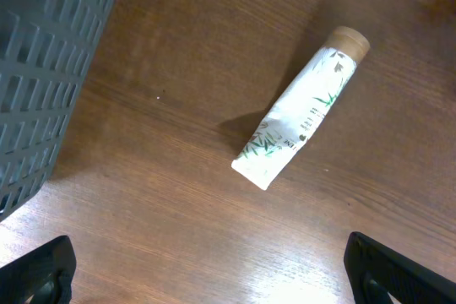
the depth move for the tube to reach the grey basket near (x=19, y=45), relative to the camera, is closer
direction to move the tube to reach the grey basket near (x=19, y=45), left or right: left
The vertical direction in the picture that takes the tube to the grey basket near (x=19, y=45) is up.
